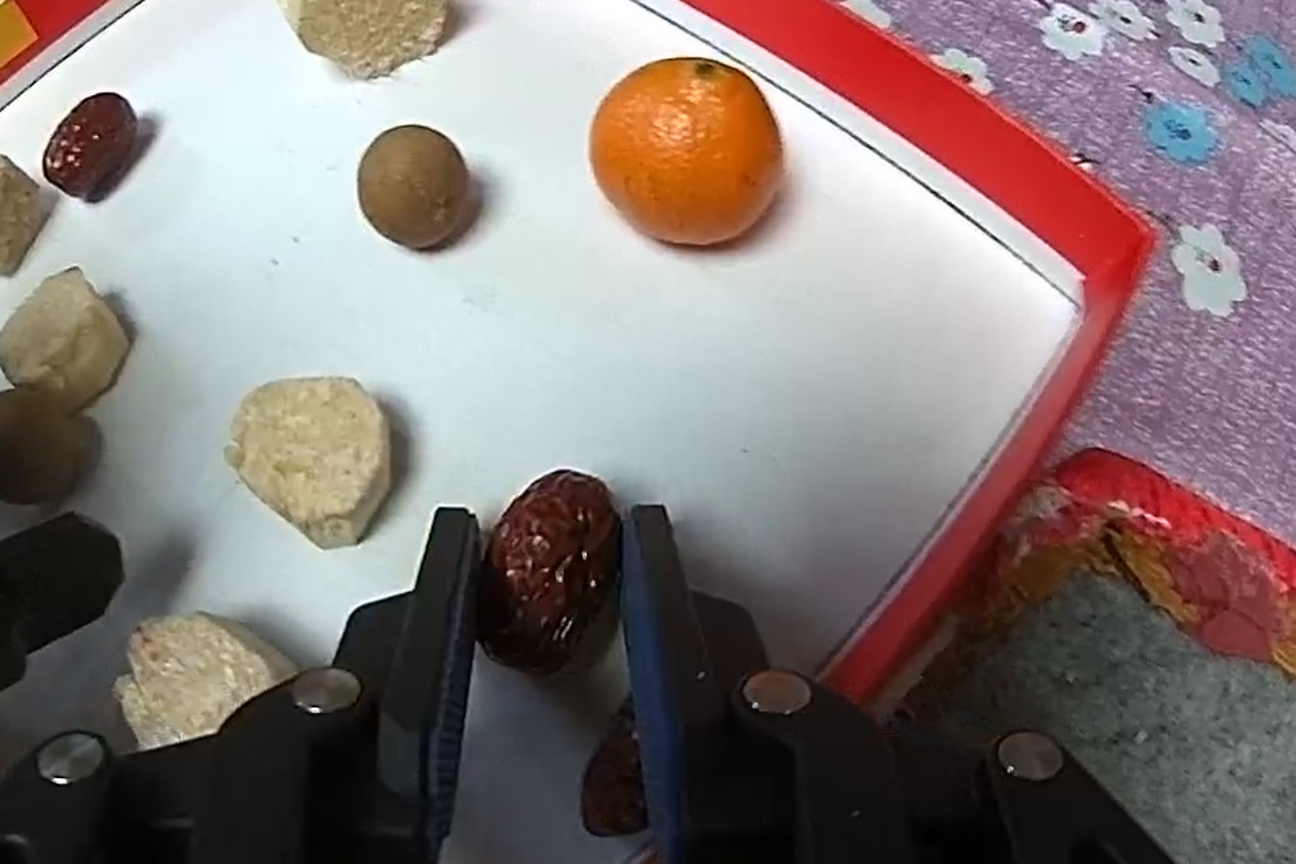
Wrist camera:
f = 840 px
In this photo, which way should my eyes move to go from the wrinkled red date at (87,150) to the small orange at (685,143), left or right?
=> right
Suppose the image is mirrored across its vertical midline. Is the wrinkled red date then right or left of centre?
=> right
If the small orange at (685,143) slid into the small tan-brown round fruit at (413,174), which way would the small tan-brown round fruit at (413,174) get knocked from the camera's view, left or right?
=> left
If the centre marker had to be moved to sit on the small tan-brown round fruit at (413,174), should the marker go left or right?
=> left
